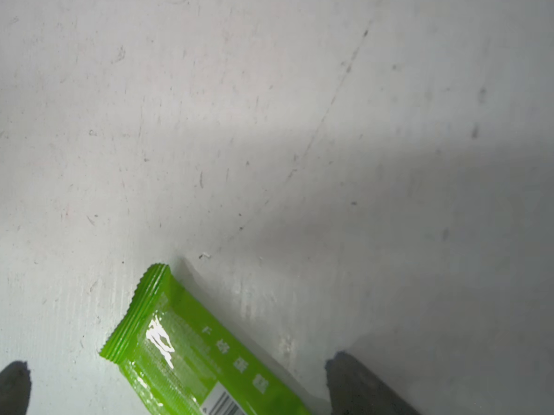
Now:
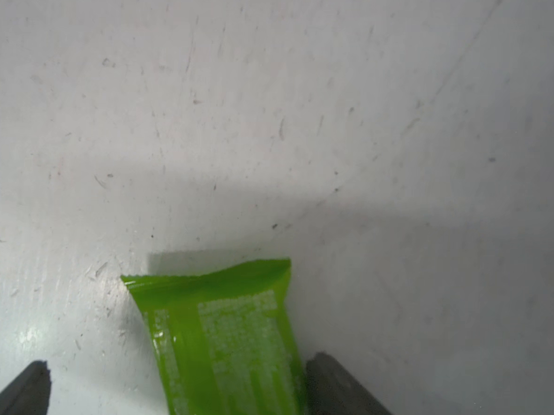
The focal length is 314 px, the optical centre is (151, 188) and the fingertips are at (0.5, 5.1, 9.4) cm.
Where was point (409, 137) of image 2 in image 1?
[290, 185]
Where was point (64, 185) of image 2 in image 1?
[70, 222]
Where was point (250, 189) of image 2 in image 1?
[183, 226]
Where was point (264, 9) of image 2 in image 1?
[185, 88]
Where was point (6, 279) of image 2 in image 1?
[39, 291]
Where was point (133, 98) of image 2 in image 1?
[108, 158]
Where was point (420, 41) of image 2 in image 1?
[293, 106]
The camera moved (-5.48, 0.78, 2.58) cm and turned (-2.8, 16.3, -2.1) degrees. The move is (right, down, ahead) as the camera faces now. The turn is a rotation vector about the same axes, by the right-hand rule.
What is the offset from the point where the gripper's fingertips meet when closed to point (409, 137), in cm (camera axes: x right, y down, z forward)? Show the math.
Match in image 1: (290, 185)
Lens distortion: small
Corrected for the turn = (290, 185) rotated by (2.8, -16.3, 2.1) degrees = (193, 174)
Disparity in x = 193 - 409 = -216 px
Pixels from centre = 193 - 151 = 42 px
Depth = (focal length * move right - pixels from centre * move ahead) / disparity = (314 * (-5.48) - 42 * 2.58) / (-216) = (-1720.72 - 108.36) / (-216) = -1829.08 / (-216) = 8.5 cm
Right of the camera = (x - centre x) * depth / focal length = (409 - 151) * 8.5 / 314 = 7.0 cm
Down from the camera = (y - centre y) * depth / focal length = (137 - 188) * 8.5 / 314 = -1.4 cm
Offset = (right, down, depth) - fingertips = (7.0, -1.4, 8.5) - (0.5, 5.1, 9.4) = (6.5, -6.5, -0.9) cm
Would the fingertips close on that exact spot? no
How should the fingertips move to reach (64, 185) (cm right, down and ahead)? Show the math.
Match in image 1: (70, 222)
Lens distortion: small
Corrected for the turn = (70, 222) rotated by (2.8, -16.3, 2.1) degrees = (-36, 205)
Disparity in x = -36 - 64 = -100 px
Pixels from centre = -36 - 151 = -187 px
Depth = (focal length * move right - pixels from centre * move ahead) / disparity = (314 * (-5.48) - (-187) * 2.58) / (-100) = (-1720.72 - (-482.46)) / (-100) = -1238.26 / (-100) = 12.4 cm
Right of the camera = (x - centre x) * depth / focal length = (64 - 151) * 12.4 / 314 = -3.4 cm
Down from the camera = (y - centre y) * depth / focal length = (185 - 188) * 12.4 / 314 = -0.1 cm
Offset = (right, down, depth) - fingertips = (-3.4, -0.1, 12.4) - (0.5, 5.1, 9.4) = (-3.9, -5.2, 3.0) cm
Would the fingertips close on that exact spot? no
